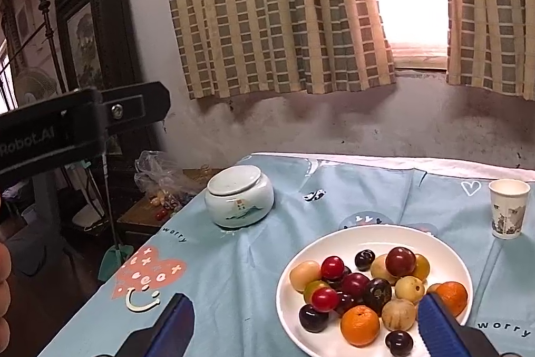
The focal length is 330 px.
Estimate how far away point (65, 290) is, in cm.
172.3
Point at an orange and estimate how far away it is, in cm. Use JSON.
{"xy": [360, 324], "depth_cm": 34.6}
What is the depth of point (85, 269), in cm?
187.3
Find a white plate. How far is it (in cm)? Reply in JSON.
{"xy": [328, 345], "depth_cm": 36.4}
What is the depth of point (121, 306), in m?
0.46
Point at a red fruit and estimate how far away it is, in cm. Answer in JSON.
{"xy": [325, 300], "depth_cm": 36.5}
